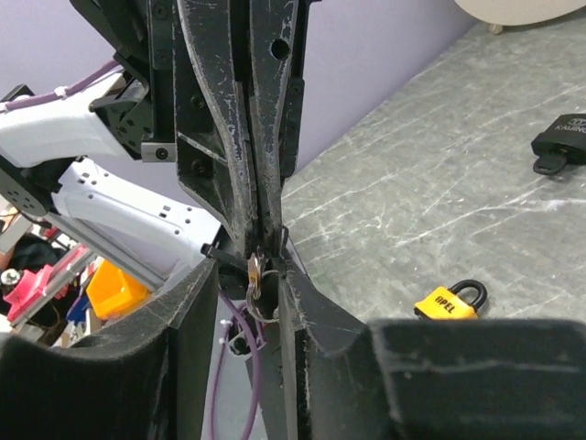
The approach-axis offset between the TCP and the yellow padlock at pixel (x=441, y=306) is 3.8 inches.
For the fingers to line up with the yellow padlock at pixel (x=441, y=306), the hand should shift 6.8 inches to the right.
